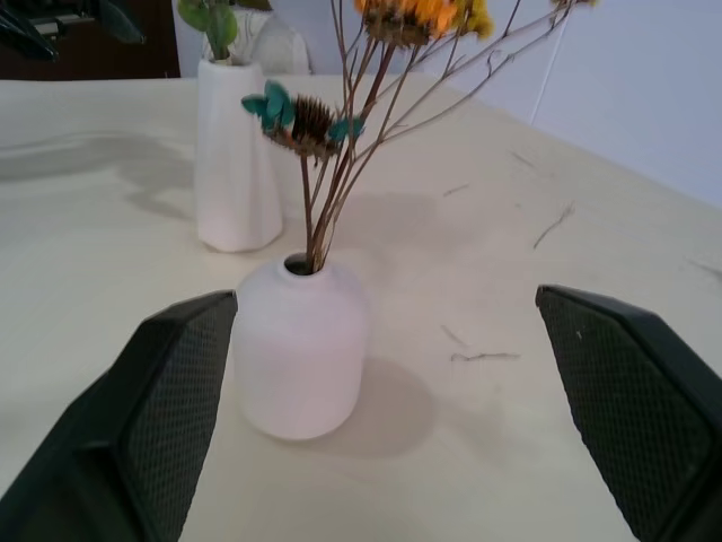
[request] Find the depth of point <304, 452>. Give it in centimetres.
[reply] It's about 24.1 centimetres away.
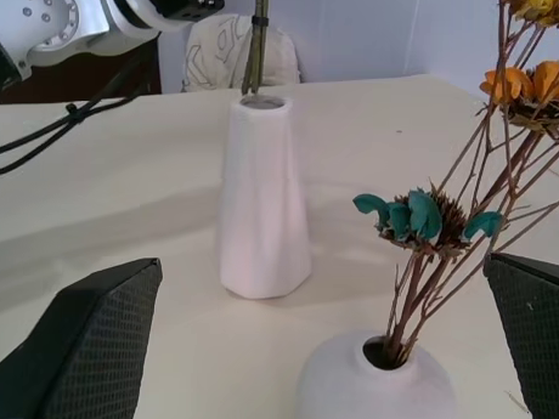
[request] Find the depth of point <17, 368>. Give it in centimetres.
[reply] It's about 6.1 centimetres away.
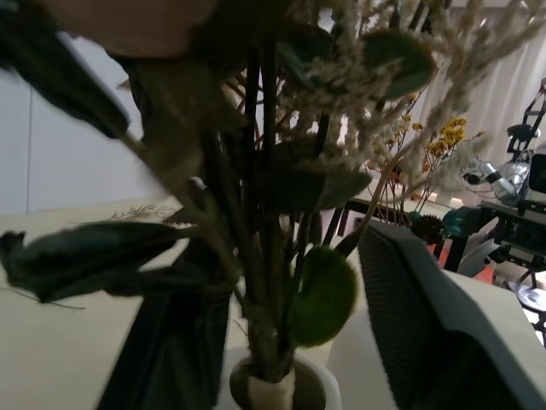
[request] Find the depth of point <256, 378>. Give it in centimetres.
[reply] It's about 11.2 centimetres away.
